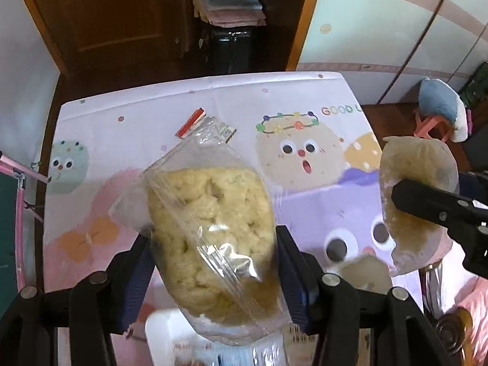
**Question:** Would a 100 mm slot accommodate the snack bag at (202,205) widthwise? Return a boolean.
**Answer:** True

